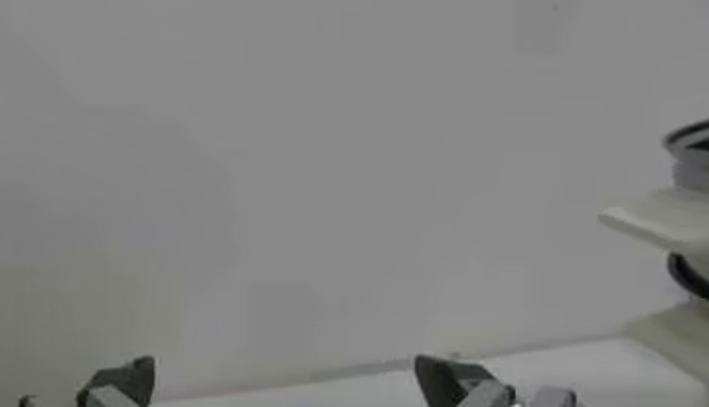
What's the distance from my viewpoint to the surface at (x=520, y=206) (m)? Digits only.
0.658
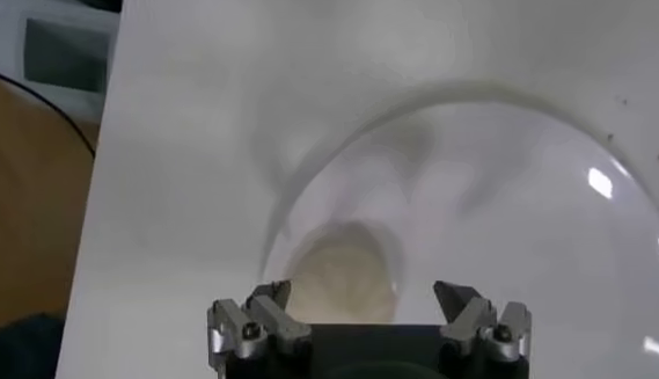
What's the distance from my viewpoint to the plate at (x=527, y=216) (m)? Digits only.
0.292
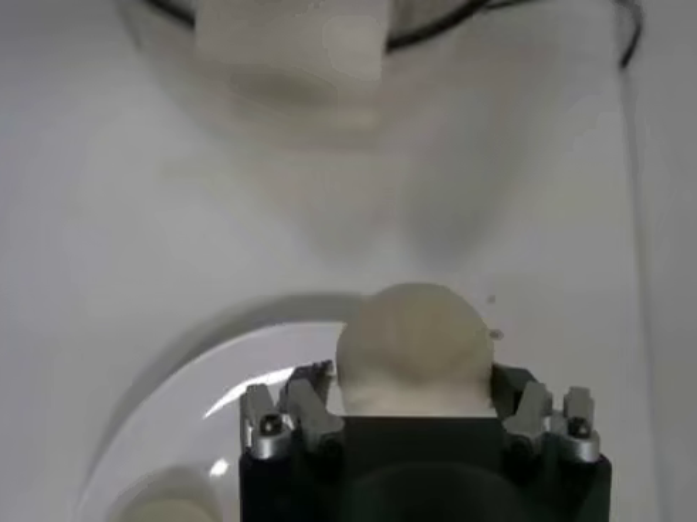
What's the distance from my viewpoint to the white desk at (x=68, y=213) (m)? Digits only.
0.364
